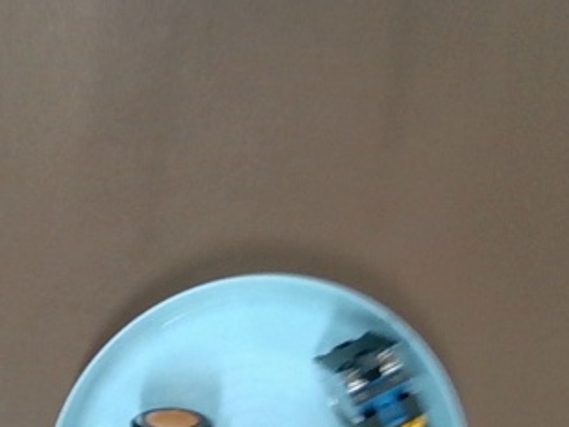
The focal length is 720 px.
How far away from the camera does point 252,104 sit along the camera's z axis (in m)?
0.320

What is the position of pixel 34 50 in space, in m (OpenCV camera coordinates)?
(-0.106, -0.068, 0.303)

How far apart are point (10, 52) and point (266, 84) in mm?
110

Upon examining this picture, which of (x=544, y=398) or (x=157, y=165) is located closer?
(x=157, y=165)

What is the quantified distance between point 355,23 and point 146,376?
182 mm

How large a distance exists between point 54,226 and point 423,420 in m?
0.177

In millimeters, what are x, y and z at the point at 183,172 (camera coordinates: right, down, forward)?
(-45, -17, 314)

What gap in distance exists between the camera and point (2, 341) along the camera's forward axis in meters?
0.299

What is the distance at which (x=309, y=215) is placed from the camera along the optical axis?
12.78 inches

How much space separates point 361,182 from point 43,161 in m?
0.140

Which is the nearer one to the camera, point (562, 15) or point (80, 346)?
point (80, 346)

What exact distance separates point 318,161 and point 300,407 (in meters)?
0.111

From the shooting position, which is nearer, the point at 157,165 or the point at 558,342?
the point at 157,165

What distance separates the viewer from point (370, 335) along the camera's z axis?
0.311 m

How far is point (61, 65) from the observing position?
0.305 m

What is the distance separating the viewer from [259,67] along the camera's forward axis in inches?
12.63

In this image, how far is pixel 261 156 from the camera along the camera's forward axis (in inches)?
12.62

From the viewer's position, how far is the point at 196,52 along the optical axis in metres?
0.316

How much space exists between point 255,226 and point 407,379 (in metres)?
0.093

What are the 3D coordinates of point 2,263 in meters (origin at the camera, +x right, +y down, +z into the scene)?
(-0.121, 0.021, 0.299)

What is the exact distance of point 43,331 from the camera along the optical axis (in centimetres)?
30.2
